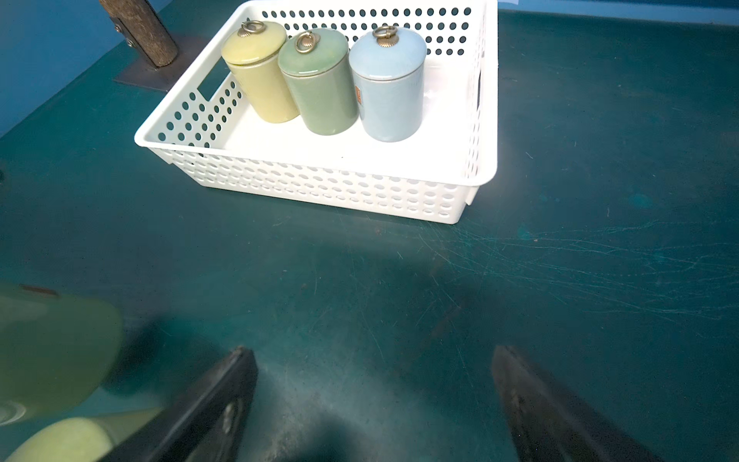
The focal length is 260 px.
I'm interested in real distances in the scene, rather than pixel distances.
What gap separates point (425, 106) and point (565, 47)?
23.2 centimetres

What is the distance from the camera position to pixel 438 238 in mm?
266

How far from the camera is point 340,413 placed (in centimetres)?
20.8

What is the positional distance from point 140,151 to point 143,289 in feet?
0.693

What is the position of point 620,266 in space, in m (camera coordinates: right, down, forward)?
(0.229, 0.039, 0.236)

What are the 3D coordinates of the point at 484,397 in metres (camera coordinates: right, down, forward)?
(0.091, 0.129, 0.203)

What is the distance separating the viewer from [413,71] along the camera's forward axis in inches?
10.23

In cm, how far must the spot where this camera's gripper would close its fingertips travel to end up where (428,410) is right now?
14.6

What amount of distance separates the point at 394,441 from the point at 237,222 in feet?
0.839

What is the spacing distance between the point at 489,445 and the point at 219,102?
43.7 cm

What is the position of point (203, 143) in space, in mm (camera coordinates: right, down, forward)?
(-206, -91, 321)

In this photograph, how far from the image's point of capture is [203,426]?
0.071 meters

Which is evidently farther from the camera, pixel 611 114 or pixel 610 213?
pixel 611 114

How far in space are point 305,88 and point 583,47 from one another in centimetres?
40.5

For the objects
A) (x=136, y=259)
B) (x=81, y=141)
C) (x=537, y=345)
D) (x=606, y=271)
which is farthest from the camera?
(x=81, y=141)

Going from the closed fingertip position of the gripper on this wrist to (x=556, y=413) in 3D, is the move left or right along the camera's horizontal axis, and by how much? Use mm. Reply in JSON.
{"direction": "right", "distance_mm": 50}

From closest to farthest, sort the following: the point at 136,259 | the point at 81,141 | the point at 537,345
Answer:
the point at 537,345
the point at 136,259
the point at 81,141

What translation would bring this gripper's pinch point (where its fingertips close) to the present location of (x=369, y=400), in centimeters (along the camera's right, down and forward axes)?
(0.0, 8.5, 11.5)

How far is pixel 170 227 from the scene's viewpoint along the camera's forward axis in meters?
0.309

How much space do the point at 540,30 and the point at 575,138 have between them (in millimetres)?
213

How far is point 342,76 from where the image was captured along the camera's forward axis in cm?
29.1

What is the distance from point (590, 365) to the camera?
0.205 metres

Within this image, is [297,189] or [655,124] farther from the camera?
[655,124]

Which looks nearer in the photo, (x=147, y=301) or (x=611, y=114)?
(x=147, y=301)

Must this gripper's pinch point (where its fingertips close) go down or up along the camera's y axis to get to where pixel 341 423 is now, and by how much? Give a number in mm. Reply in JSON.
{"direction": "down", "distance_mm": 98}

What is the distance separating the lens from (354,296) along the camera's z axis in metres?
0.249

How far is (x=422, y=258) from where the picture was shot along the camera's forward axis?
26.0cm
